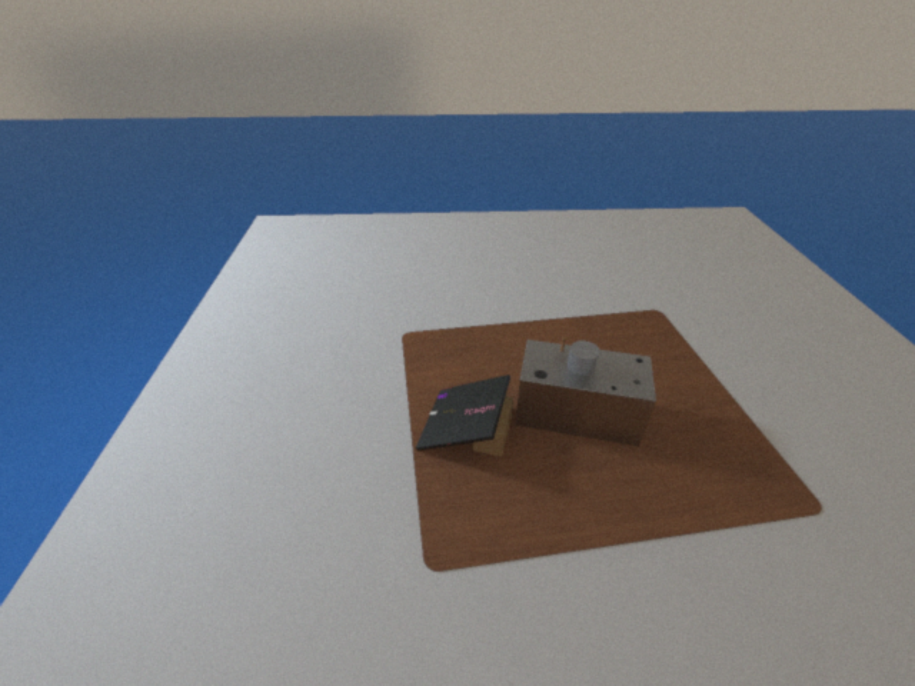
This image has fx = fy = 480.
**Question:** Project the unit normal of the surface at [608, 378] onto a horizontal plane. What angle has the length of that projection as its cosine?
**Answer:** 90 deg.

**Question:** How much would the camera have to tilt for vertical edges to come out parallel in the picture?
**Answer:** 39 deg.

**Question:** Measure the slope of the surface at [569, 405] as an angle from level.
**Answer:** 90 deg.

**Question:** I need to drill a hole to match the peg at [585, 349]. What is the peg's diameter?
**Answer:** 30 mm.

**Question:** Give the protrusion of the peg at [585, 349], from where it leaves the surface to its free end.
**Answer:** 23 mm.

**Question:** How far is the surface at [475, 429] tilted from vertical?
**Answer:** 61 deg.

